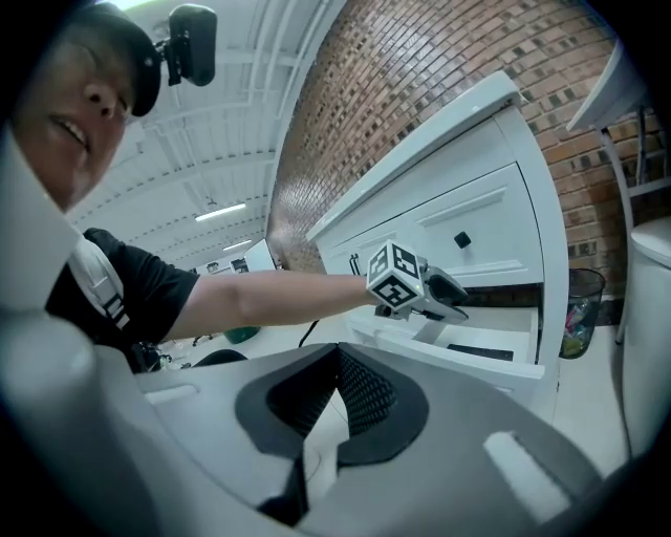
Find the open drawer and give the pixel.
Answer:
(503, 362)

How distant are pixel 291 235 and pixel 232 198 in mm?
2008

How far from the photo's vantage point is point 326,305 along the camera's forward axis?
0.27 m

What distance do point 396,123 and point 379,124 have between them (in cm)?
14.1

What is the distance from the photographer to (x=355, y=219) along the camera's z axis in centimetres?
57.8

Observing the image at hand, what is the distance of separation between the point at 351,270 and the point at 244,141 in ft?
9.69

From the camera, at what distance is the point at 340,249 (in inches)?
29.49

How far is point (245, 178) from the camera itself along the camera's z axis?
2.85m

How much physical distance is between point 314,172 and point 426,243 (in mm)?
1673

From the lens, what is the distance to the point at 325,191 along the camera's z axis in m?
1.56

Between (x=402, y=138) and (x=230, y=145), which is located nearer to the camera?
(x=402, y=138)

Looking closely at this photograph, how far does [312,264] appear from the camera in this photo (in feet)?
8.55

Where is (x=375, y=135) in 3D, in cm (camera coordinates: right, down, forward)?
(24.8, -83.7, 82.8)

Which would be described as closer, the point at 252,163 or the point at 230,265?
the point at 252,163

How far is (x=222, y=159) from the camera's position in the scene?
2165 millimetres

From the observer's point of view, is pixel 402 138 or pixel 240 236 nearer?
pixel 402 138

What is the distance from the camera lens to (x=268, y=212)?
13.061 feet

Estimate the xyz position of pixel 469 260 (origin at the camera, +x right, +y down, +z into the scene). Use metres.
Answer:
(0.295, -0.014, 0.294)
